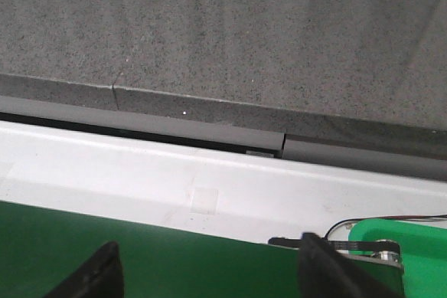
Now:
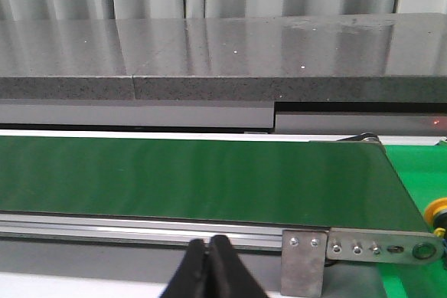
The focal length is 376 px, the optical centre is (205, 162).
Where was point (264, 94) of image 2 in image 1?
[274, 125]
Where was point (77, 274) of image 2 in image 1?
out of view
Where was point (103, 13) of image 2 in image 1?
out of view
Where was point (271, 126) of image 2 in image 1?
[279, 148]
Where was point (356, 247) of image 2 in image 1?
out of view
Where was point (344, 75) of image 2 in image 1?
[377, 117]
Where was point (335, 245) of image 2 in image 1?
out of view
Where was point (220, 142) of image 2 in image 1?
[209, 241]
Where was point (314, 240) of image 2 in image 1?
out of view
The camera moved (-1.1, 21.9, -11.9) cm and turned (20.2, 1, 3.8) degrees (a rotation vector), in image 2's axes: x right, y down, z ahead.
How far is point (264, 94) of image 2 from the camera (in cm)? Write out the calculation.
In image 1: (274, 125)
Lens distortion: small
Without the rotation = (274, 125) rotated by (-20.2, -1, -3.8) degrees = (271, 255)
Disparity in y = 255 − 94 = 161 px
Pixels from centre = 255 − 162 = 93 px
Depth = (focal length × move down − pixels from centre × move ahead) ÷ disparity = (376 × 21.9 − 93 × (-11.9)) ÷ 161 = (8234.4 − (-1106.7)) ÷ 161 = 9341.1 ÷ 161 = 58.0 cm
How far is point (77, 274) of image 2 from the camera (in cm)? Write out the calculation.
In image 1: out of view, so can't triangulate
Estimated depth ≈ 35.8 cm
